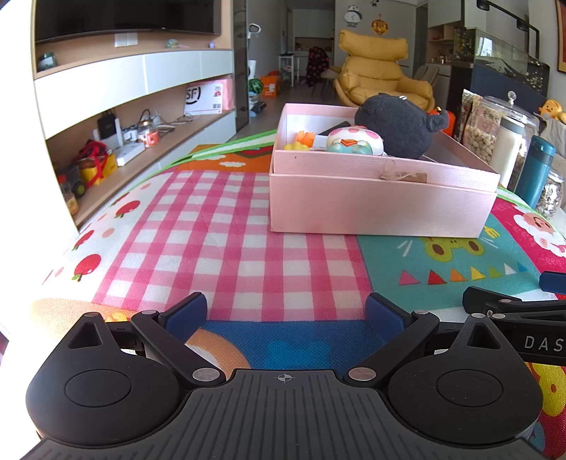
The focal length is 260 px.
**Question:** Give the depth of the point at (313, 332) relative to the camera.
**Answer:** I'd say 13.9 cm.

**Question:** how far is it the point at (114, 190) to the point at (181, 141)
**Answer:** Roughly 56.3 cm.

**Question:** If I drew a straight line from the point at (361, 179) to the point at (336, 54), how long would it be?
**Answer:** 511.5 cm

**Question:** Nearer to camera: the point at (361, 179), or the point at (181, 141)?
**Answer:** The nearer one is the point at (361, 179).

